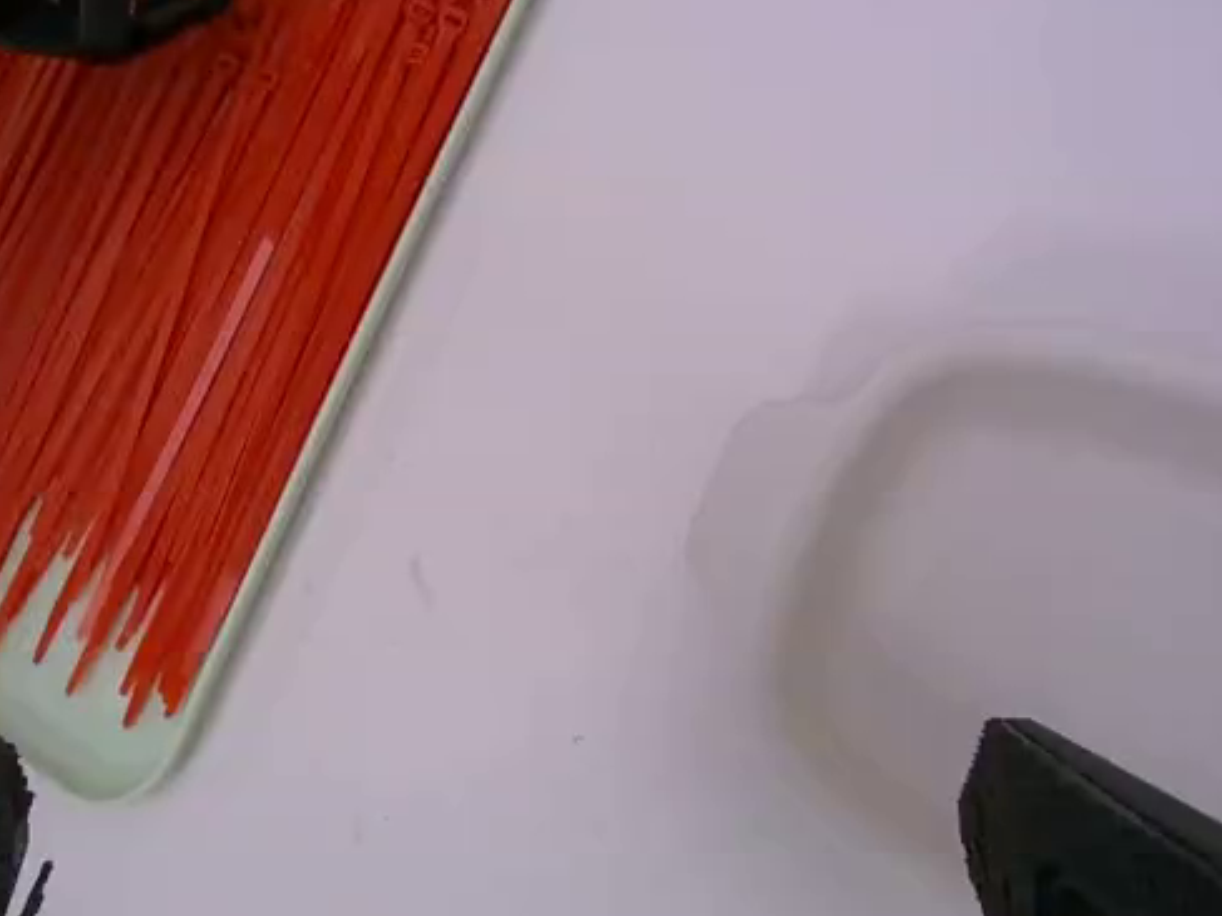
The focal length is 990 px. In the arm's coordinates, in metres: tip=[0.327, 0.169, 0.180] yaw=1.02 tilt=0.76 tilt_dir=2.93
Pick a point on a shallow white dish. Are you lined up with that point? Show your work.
Shallow white dish: pixel (766, 538)
Where the gripper would land if lowered straight down: (722, 708)
Error right in the image: about 0.019 m
Error up in the image: about 0.044 m
Image right, in the arm's axes = (cos(yaw), sin(yaw)) = (cos(1.02), sin(1.02)) = (0.523, 0.852)
Image up, in the arm's axes = (-sin(yaw), cos(yaw)) = (-0.852, 0.523)
Move = error right * image right + error up * image up = 0.019 * (0.523, 0.852) + 0.044 * (-0.852, 0.523) = (-0.028, 0.039) m
New position = tip + move = (0.327, 0.169) + (-0.028, 0.039) = (0.299, 0.208) m
Distance to move = sqrt((-0.028)^2 + 0.039^2) = 0.048 m
Lined up (within 0.02 m)? 0.048 >= 0.02, so no
